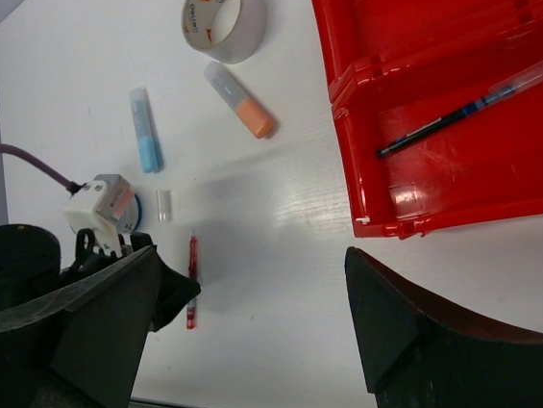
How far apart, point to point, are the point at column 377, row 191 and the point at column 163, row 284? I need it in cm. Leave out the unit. 23.6
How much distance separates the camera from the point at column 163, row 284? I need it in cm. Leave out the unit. 39.5
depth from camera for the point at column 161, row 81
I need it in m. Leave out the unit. 0.495
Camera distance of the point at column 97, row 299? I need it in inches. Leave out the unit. 3.7
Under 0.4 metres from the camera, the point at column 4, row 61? Nope
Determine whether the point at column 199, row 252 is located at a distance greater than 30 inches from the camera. Nope
